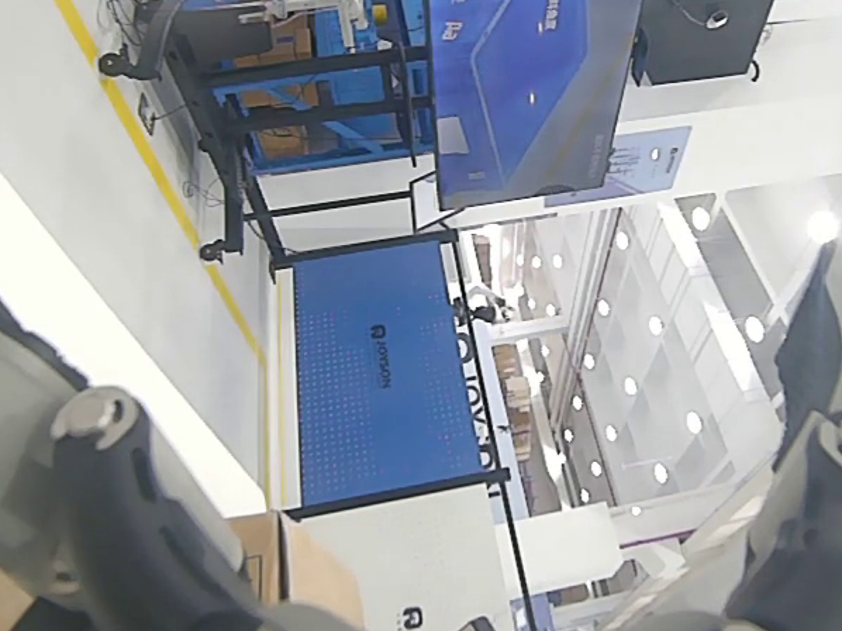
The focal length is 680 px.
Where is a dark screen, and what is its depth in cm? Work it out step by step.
Location: (537, 62)
Edges: (432, 65), (632, 58)
Size in the image = sqrt((632 - 432)^2 + (65 - 58)^2) = 200 px
Real size: about 78.7 cm
Distance = focal length * real size / size in the image = 680 * 78.7 / 200 = 267.6 cm
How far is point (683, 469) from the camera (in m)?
6.634
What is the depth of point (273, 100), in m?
2.960
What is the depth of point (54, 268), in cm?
46.2
